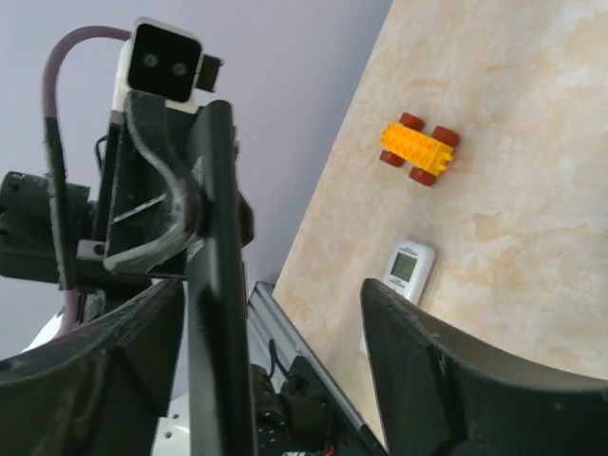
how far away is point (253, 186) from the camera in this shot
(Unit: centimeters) 68.5 centimeters.
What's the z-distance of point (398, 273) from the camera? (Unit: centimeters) 43.6 centimeters.
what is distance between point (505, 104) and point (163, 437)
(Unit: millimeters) 467 millimeters.
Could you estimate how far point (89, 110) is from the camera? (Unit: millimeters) 549 millimeters.
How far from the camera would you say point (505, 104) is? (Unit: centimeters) 40.4 centimeters.
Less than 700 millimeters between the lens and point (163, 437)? Yes.
